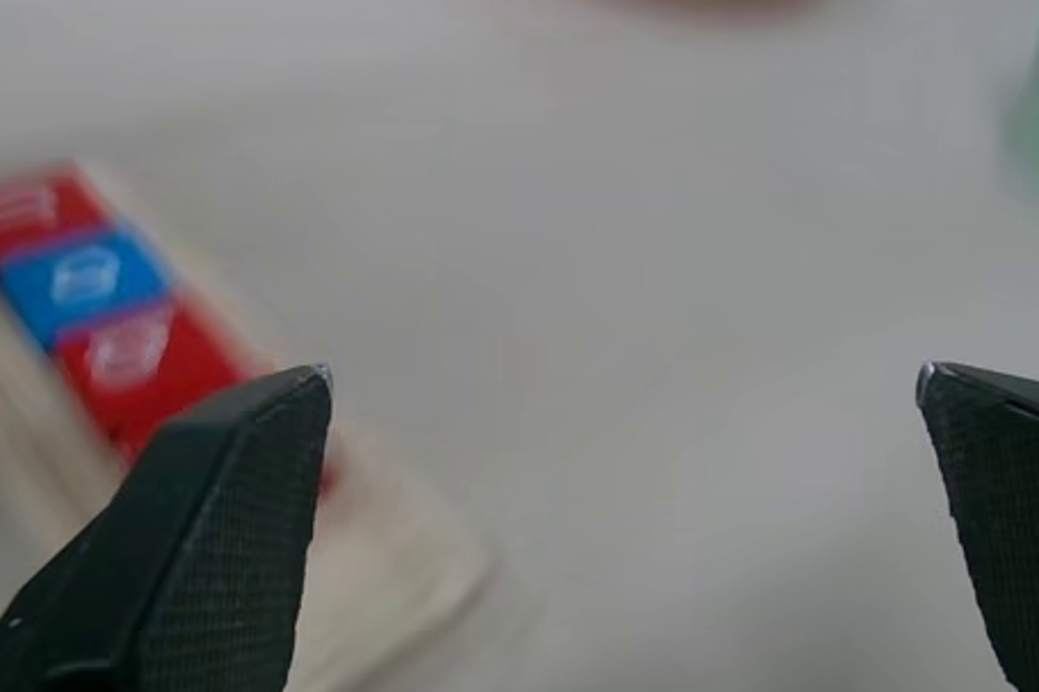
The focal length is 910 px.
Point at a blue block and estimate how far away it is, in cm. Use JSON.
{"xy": [69, 284], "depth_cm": 21.0}
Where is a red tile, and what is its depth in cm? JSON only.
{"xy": [3, 220], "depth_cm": 22.6}
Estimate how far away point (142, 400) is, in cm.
18.4
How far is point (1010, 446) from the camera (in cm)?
8.3
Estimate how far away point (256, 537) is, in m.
0.078
